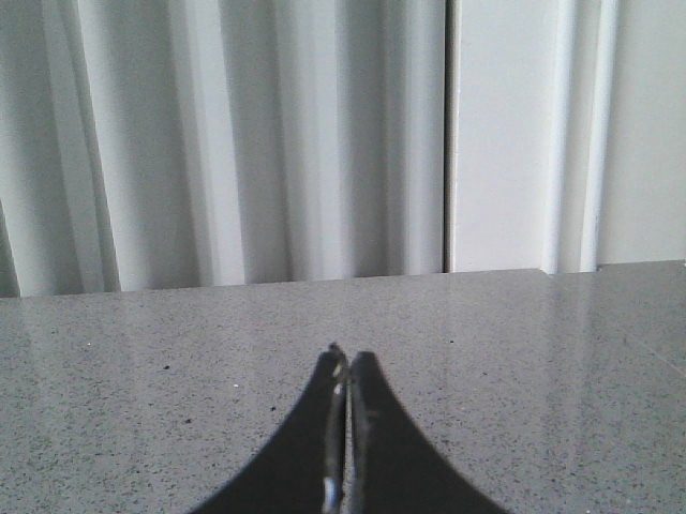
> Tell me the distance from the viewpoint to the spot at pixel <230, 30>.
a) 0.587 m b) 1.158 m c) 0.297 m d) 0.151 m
a
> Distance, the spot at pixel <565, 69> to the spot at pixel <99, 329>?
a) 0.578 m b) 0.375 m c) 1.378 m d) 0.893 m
a
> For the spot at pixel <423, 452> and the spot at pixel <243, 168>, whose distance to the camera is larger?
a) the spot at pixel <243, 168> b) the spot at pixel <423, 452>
a
